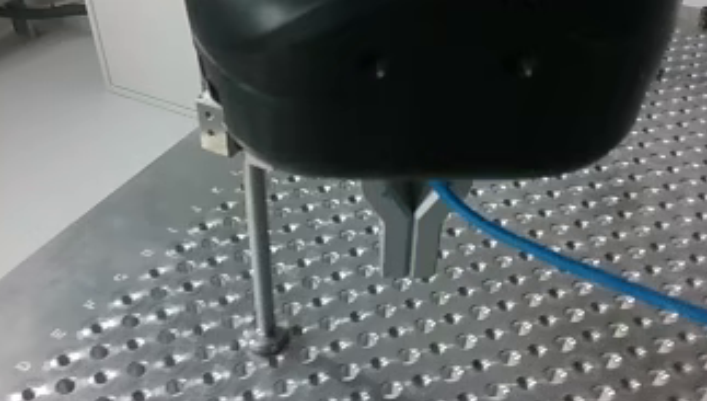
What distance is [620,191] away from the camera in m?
0.394

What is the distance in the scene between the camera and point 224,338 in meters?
0.298

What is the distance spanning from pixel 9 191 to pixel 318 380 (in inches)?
54.88

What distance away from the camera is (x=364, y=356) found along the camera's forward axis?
293mm

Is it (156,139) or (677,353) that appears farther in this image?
(156,139)

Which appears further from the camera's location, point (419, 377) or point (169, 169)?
point (169, 169)

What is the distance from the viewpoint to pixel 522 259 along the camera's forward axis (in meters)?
0.347

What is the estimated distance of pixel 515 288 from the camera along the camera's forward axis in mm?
329

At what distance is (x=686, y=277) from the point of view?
338 millimetres

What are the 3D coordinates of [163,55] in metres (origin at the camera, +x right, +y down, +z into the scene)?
(-0.460, -0.349, 1.628)

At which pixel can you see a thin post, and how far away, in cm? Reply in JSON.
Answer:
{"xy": [259, 259], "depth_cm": 26.4}

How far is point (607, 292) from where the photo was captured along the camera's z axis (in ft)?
1.076

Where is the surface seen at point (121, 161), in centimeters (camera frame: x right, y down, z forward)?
(-53.8, -9.1, 155.5)

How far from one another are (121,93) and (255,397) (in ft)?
5.430

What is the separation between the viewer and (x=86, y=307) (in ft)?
1.013

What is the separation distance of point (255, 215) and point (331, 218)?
11.9 centimetres

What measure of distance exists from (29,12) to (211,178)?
183.0cm

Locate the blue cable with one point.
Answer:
(587, 275)

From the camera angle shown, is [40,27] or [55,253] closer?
[55,253]
